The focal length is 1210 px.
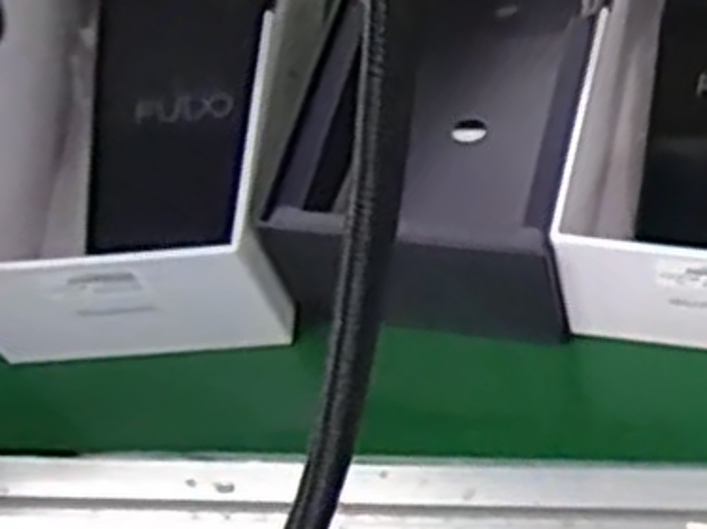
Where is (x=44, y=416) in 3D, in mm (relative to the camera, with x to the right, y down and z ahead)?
(-125, 65, 565)

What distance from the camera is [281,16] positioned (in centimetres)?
54.4

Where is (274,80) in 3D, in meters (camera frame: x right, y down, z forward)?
(-0.030, -0.077, 0.528)

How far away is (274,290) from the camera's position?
19.67 inches

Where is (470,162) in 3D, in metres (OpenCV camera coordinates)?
(0.049, -0.042, 0.511)

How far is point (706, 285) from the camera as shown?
43.3cm

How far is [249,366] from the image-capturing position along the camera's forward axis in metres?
0.536

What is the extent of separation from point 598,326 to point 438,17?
7.49 inches

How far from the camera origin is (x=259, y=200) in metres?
0.480

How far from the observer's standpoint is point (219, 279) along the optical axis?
1.579 ft

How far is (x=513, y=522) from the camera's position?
460mm

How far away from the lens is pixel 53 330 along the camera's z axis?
0.522m

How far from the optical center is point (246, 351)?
0.531 metres
